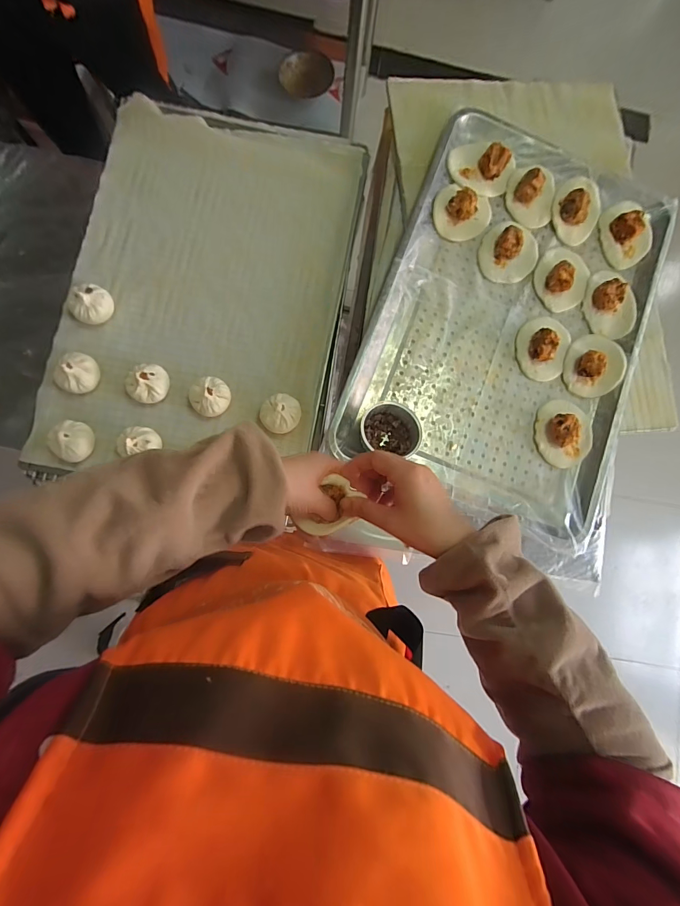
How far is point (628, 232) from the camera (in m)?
0.572
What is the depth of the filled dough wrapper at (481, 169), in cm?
58.3
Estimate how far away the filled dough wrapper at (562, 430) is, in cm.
55.0
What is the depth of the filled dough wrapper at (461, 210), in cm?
56.9
